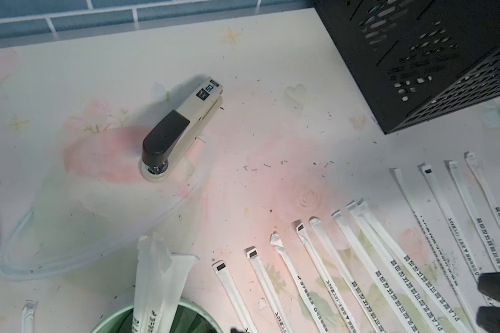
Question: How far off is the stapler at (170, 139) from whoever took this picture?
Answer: Somewhere near 0.317 meters.

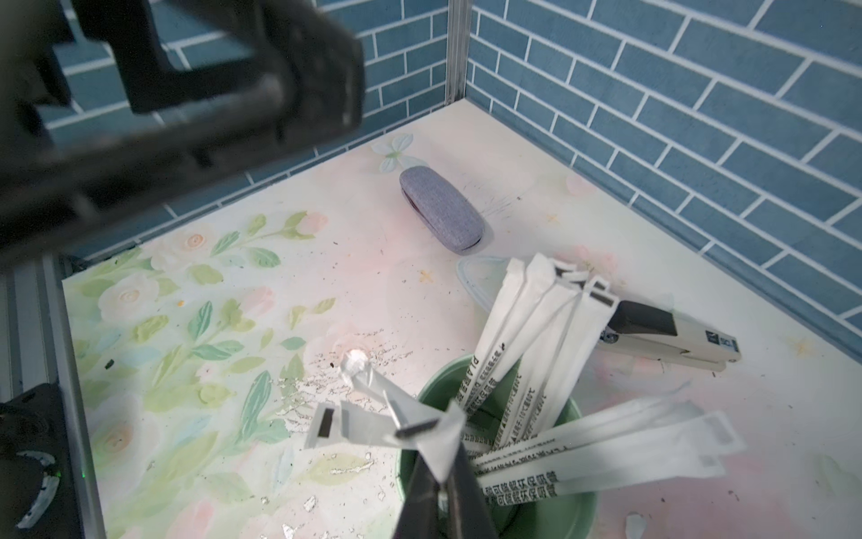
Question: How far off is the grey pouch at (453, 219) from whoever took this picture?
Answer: Somewhere near 0.413 meters.

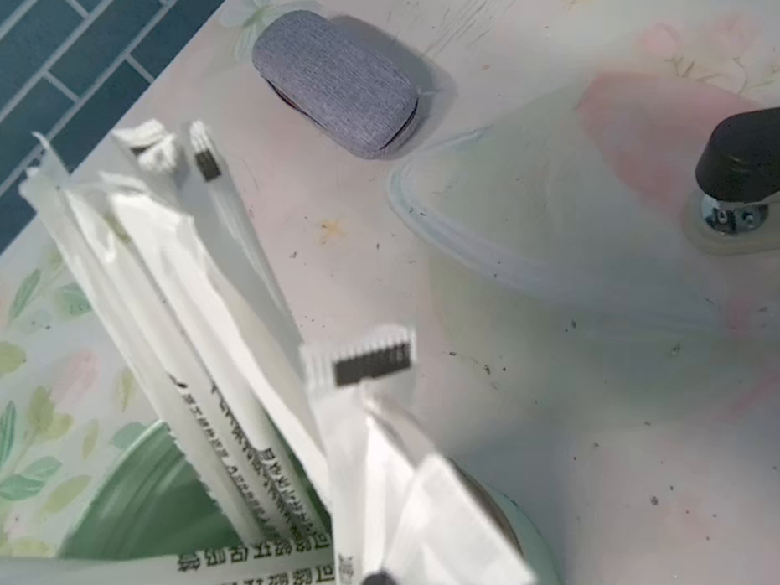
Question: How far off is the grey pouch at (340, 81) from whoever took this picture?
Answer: Somewhere near 0.372 meters.

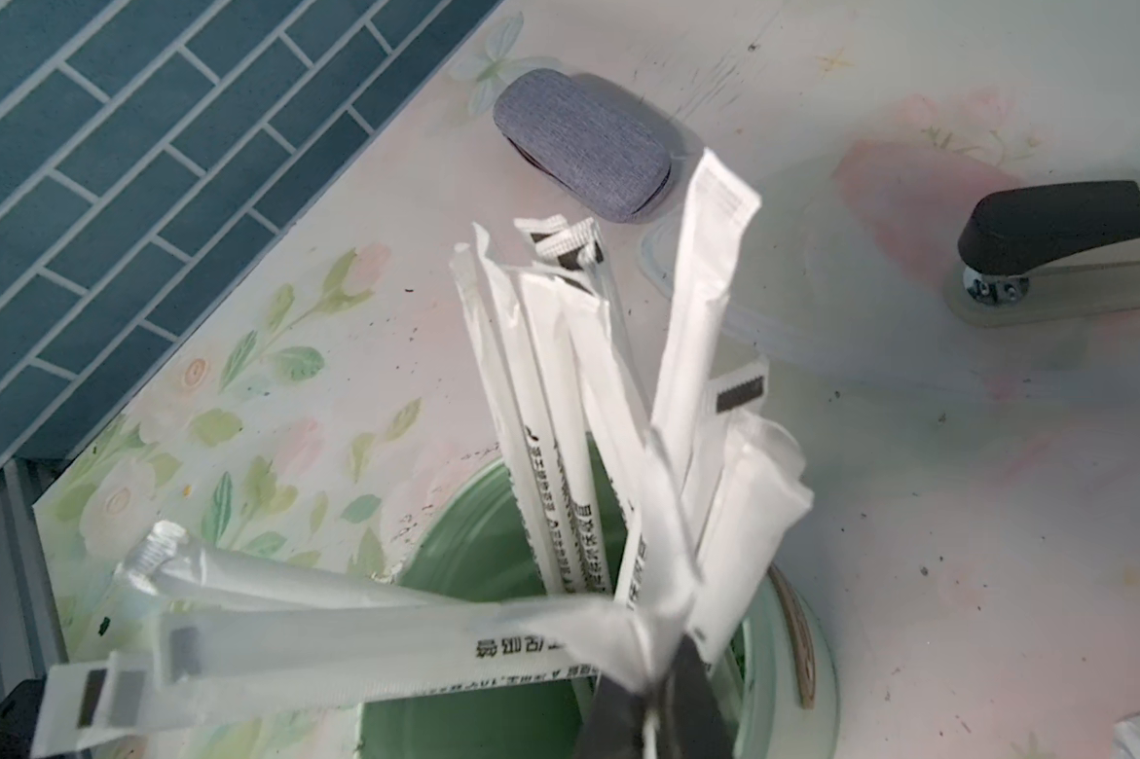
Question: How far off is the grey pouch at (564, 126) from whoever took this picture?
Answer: Somewhere near 0.437 meters.

